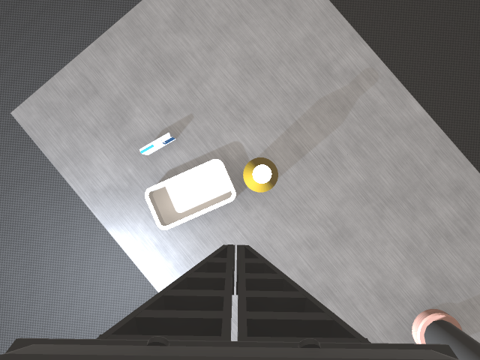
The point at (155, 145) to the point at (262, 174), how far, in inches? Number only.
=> 9
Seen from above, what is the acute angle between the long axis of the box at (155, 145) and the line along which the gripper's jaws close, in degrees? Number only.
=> 31
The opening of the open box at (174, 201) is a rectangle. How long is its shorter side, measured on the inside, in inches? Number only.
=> 3
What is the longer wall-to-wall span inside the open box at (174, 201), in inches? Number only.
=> 6
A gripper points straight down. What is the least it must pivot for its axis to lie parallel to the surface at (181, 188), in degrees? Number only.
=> 90
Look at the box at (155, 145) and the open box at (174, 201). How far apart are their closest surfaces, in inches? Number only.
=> 3
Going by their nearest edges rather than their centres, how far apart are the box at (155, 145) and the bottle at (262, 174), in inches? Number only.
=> 6
